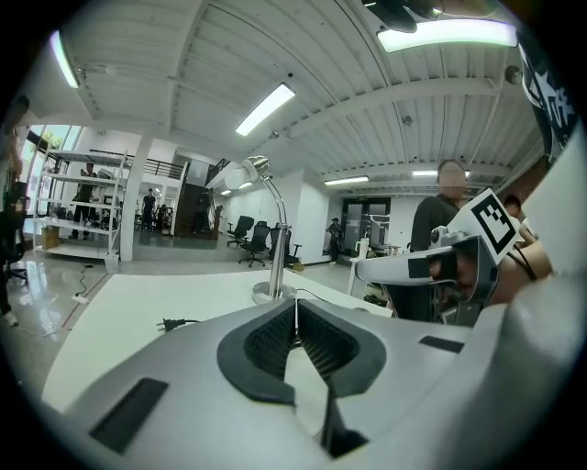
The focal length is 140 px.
**Question:** Which object lies further away from the lens, the surface at (284, 115) or the surface at (410, 178)?
**Answer:** the surface at (410, 178)

**Question:** Point to the chrome gooseneck lamp, then give the depth in centimeters.
**Answer:** (274, 274), 43 centimetres

